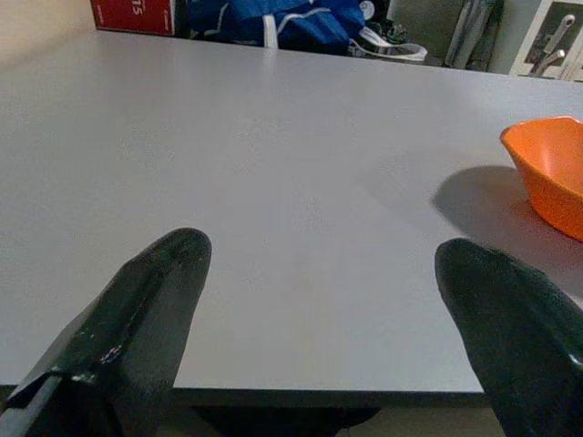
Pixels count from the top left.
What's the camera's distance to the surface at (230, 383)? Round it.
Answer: 20 cm.
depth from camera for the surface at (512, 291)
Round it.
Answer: 7 cm.
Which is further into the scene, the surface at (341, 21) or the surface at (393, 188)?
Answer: The surface at (341, 21).
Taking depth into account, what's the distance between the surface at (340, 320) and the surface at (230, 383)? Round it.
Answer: 8 cm.
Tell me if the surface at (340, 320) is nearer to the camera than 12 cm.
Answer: Nope.
